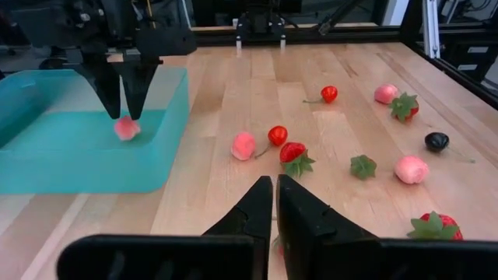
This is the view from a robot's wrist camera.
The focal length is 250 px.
The pale pink fruit at <410, 168> has a width of 1 in.
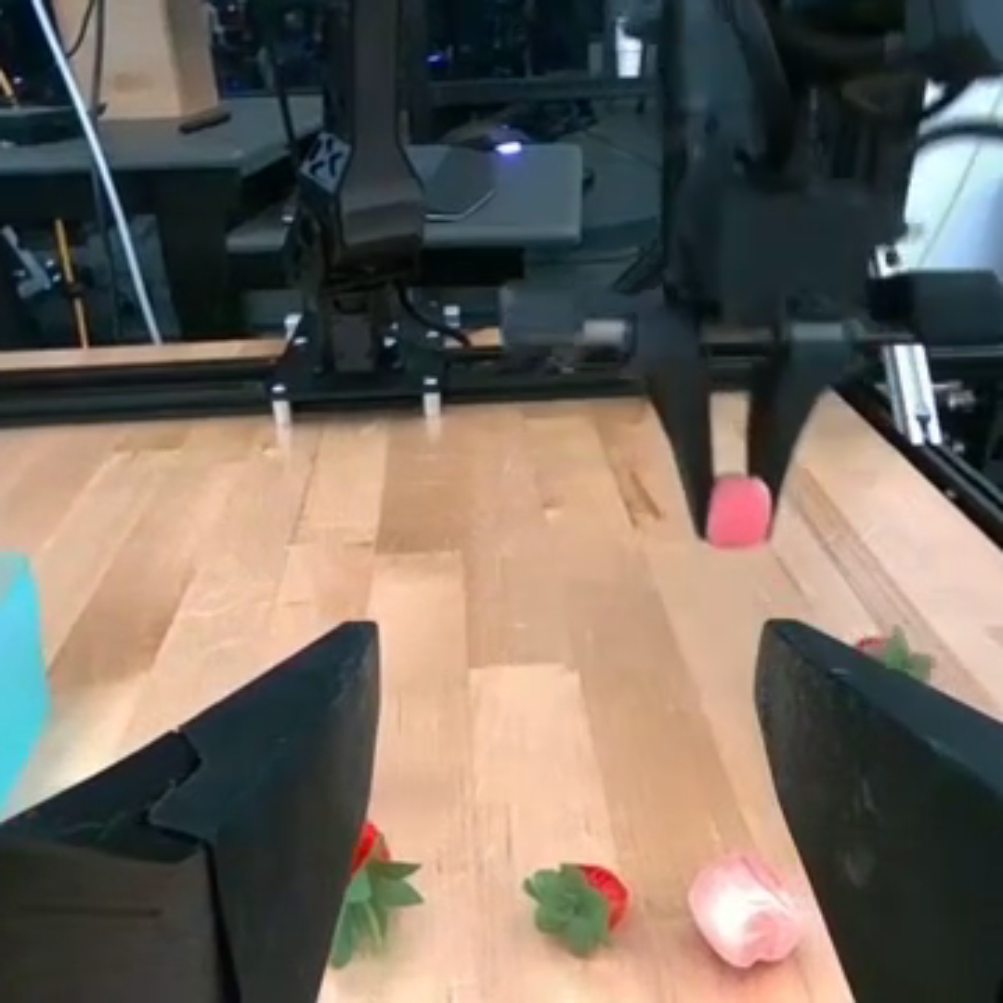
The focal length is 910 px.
The red strawberry at <580, 895> has a width of 1 in.
